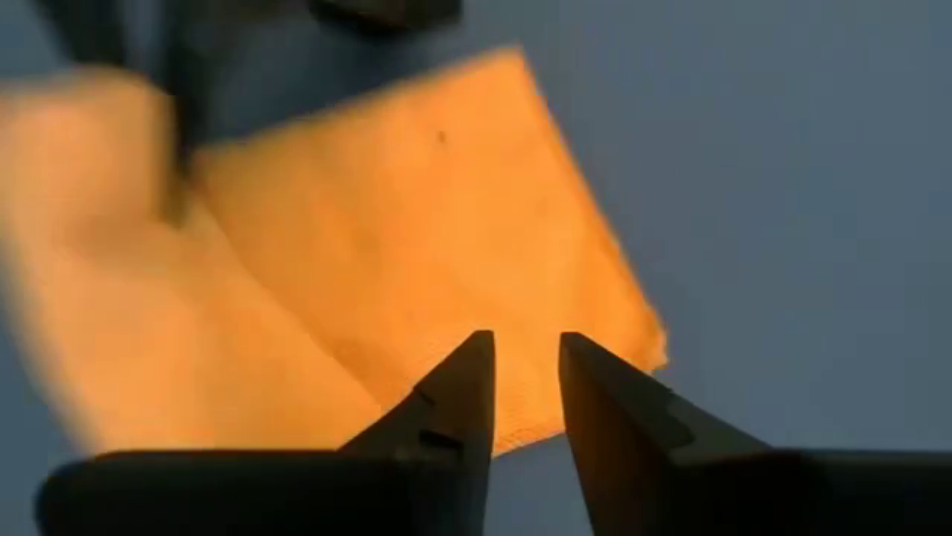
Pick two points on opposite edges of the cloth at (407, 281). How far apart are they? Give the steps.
Actual span ≈ 21.8 cm
Opposite edges: (55, 400), (601, 217)
Span in the image = √((601 - 55)² + (400 - 217)²) = 576 px
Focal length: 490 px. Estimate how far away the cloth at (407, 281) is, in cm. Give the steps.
Depth = focal length × actual span / span in the image = 490 × 21.8 / 576 = 18.5 cm
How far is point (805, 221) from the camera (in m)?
0.227
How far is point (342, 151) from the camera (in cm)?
19.9
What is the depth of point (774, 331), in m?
0.213
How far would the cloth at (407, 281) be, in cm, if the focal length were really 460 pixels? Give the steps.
Depth = focal length × actual span / span in the image = 460 × 21.8 / 576 = 17.4 cm
